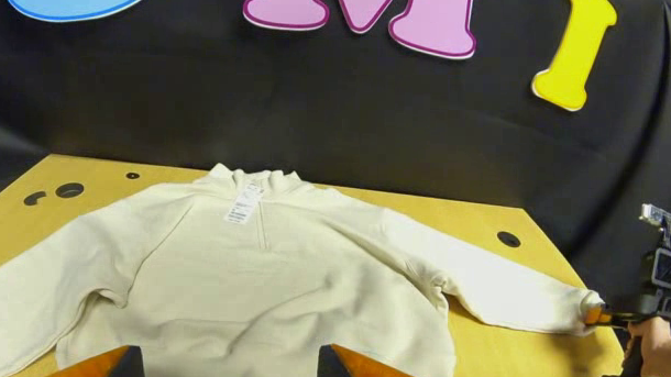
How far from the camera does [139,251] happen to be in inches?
16.39

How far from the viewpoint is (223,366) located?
290 millimetres

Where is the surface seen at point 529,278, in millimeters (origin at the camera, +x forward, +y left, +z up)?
(522, -345, -163)

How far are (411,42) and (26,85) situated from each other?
0.67m

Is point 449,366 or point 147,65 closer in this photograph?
point 449,366

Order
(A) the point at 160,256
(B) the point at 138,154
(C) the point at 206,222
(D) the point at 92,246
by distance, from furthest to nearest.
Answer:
(B) the point at 138,154 > (C) the point at 206,222 > (A) the point at 160,256 > (D) the point at 92,246

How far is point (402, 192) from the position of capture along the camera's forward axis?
718mm

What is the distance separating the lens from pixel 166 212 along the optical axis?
519 mm

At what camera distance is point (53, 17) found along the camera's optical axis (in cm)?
34.8

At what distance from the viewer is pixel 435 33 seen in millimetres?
474

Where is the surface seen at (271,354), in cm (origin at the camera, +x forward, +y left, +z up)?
(31.4, 5.5, -18.9)

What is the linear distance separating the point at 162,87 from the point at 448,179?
1.870 feet

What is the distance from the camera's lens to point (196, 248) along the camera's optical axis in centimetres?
46.2

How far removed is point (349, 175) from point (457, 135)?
0.734ft

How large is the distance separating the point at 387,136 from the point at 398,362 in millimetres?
418

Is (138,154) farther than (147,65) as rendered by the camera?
Yes

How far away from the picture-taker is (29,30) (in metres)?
0.36

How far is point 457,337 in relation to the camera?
39.8 centimetres

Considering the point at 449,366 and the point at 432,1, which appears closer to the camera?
the point at 449,366

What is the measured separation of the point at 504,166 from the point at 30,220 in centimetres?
90.2

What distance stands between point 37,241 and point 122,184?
225 mm

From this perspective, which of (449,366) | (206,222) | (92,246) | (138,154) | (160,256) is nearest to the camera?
(449,366)

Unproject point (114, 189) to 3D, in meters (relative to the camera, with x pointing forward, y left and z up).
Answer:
(0.552, 0.400, -0.001)
